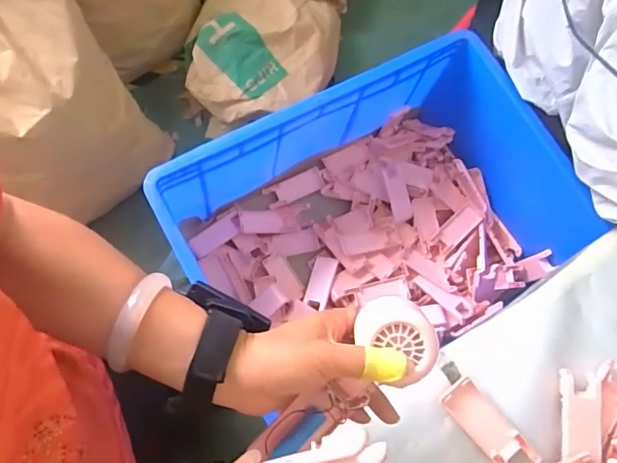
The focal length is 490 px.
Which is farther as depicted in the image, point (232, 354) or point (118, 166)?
point (118, 166)

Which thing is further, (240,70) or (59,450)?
(240,70)

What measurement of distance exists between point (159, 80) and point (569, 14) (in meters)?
1.06

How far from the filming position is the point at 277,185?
85.7cm

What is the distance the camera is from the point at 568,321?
0.55 m

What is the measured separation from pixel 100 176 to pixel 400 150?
0.62 meters

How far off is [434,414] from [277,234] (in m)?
0.41

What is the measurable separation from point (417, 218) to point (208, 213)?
356mm

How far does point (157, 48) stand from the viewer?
126.5 cm

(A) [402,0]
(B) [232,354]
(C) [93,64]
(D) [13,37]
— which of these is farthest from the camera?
(A) [402,0]

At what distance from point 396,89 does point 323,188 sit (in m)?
0.20

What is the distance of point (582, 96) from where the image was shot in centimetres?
58.9

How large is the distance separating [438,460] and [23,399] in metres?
0.40

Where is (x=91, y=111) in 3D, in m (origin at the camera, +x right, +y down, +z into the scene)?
(-0.442, -0.243, 0.990)

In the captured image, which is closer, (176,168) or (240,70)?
(176,168)

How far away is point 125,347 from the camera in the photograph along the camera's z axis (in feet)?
1.09

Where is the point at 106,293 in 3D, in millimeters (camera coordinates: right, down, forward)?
(-134, 41, 324)

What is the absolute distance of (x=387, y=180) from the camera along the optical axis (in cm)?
84.1

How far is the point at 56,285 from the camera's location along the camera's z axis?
323mm

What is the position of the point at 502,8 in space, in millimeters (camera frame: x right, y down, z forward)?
(303, -349, 778)

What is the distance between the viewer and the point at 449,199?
0.86 m

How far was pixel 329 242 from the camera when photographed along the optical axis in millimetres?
821

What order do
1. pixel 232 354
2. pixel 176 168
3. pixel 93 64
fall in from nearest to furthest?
1. pixel 232 354
2. pixel 176 168
3. pixel 93 64
